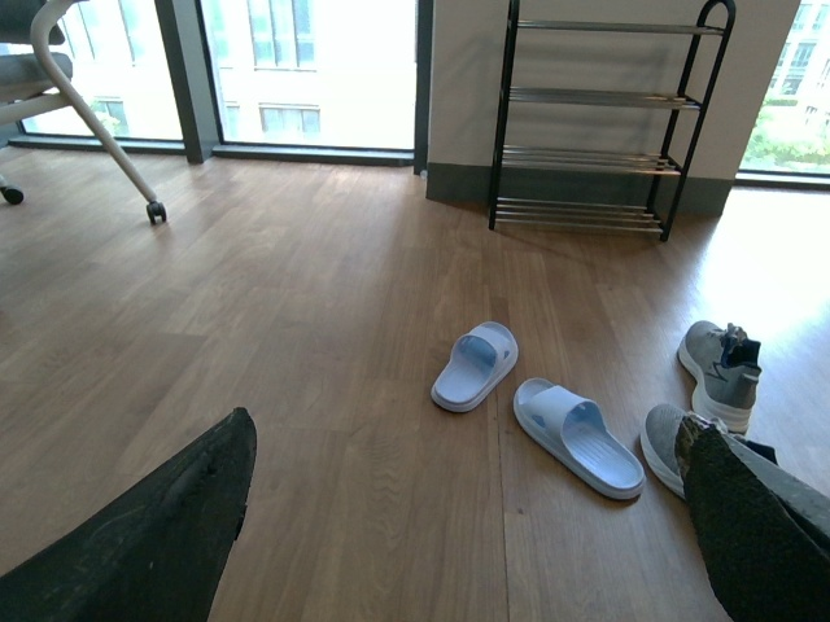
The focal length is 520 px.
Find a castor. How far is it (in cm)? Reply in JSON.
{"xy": [154, 210], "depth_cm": 148.9}
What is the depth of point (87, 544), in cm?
6.4
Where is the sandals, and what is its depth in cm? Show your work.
Position in the image: (579, 436)
Endpoints: (520, 386), (643, 485)
Size in pixels = √((643 − 520)² + (485 − 386)²) = 158 px
Real size ≈ 22.1 cm
Distance = focal length × real size / size in pixels = 520 × 22.1 / 158 = 72.7 cm
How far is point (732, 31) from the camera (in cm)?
128.1
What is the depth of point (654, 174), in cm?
147.6
